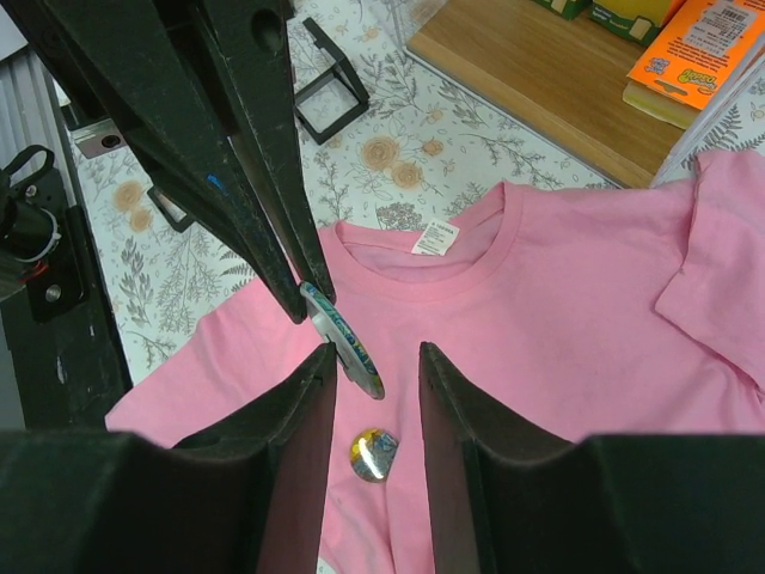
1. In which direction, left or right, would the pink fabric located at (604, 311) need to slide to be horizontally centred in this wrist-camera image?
Left.
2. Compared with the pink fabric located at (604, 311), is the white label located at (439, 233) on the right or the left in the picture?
Left.
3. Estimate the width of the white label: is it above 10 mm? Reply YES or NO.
YES.
